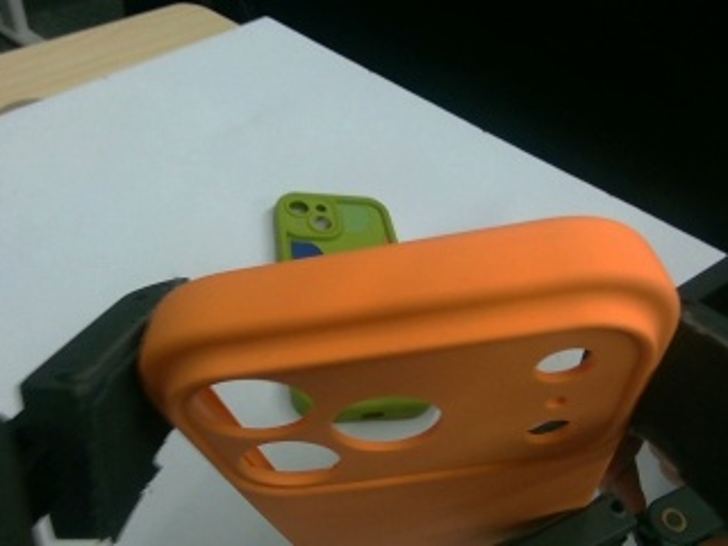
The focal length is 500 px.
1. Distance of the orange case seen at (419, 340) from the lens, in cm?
Maybe 6.3 centimeters.
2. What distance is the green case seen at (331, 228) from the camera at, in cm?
30.5 centimeters from the camera.
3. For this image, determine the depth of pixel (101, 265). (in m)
Its depth is about 0.260 meters.
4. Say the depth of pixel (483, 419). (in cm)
7.8 centimeters.
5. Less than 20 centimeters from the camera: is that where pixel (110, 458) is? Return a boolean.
True
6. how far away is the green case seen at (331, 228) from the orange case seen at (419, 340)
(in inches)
Close to 9.7 inches.
